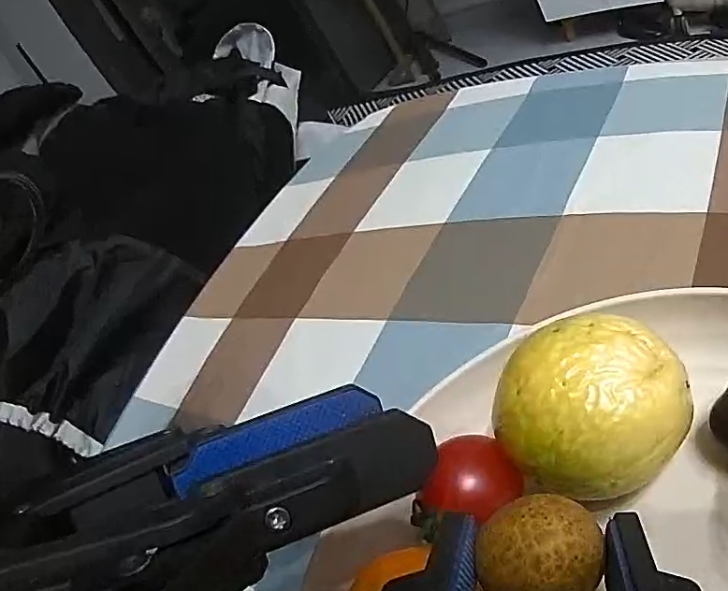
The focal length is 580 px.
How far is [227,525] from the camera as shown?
0.097 metres

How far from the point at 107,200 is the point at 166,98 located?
0.177 metres

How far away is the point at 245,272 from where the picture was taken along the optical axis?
38.7 centimetres

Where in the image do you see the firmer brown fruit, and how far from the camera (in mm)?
[539, 554], 99 mm

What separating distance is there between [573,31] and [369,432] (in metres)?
1.688

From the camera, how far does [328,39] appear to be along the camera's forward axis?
6.009 feet

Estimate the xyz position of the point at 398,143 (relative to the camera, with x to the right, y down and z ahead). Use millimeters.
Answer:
(20, -107, 396)

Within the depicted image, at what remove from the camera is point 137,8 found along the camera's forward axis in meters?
2.152

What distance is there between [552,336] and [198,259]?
510mm

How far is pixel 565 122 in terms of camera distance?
30.1cm

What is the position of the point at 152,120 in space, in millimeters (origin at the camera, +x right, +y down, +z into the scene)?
(-270, -217, 654)

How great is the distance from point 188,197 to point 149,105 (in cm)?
16.8

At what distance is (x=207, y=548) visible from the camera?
0.294ft

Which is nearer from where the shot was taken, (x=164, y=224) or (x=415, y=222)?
(x=415, y=222)

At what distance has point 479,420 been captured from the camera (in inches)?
6.79

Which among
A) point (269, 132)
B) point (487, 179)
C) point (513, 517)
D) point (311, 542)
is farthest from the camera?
point (269, 132)

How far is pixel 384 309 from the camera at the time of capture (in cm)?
26.8

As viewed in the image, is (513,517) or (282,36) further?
(282,36)
